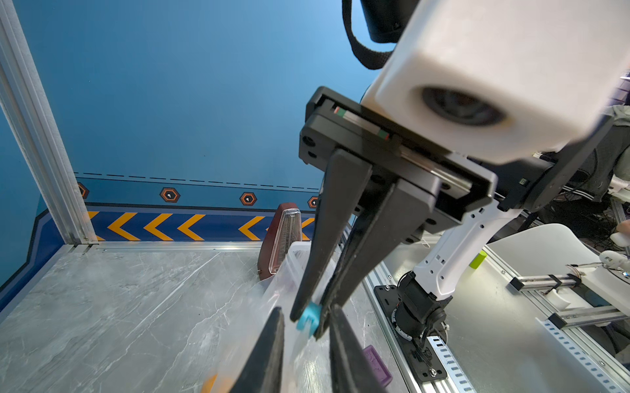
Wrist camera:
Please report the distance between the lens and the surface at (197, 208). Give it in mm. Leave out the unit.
610

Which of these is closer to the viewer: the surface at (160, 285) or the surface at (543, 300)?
surface at (160, 285)

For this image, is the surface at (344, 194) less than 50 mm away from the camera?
No.

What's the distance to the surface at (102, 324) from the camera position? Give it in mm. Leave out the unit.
403

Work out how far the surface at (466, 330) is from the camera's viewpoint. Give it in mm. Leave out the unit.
542

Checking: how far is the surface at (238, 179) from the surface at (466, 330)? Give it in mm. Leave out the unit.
676

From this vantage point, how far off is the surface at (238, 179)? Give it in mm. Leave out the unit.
589

